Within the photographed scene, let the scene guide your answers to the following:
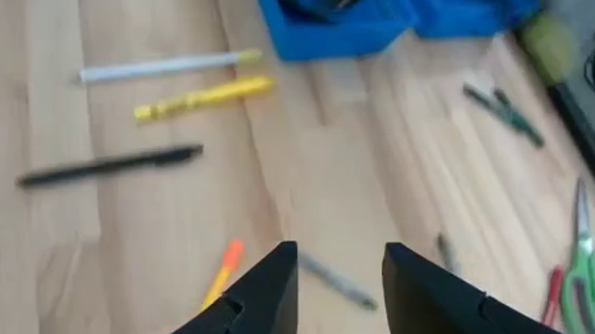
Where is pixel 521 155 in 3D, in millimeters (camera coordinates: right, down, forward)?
(255, -13, 480)

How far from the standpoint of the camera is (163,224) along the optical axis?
0.347 m

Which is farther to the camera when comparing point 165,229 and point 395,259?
point 165,229

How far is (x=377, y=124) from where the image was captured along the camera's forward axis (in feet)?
1.476

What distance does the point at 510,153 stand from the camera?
0.478 m

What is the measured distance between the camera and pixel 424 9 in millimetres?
500

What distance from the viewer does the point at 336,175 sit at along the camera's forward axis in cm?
40.8

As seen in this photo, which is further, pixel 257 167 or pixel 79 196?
pixel 257 167

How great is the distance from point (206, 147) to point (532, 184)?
0.352 m

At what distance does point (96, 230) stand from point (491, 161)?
1.301 feet

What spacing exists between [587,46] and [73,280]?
8.113ft

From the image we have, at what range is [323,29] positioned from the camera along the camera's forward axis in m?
0.421

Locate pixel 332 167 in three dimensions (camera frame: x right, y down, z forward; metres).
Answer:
(0.034, 0.001, 0.411)

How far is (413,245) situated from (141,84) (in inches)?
11.59

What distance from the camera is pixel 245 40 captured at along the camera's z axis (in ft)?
1.504

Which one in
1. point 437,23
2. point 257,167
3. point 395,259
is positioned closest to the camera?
point 395,259

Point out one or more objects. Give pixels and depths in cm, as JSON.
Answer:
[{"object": "yellow pencil", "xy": [203, 96], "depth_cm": 40.4}, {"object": "black pen", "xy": [112, 166], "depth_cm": 35.5}, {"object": "white pencil", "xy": [171, 67], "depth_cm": 41.6}]

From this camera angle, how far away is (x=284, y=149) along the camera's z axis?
0.408m
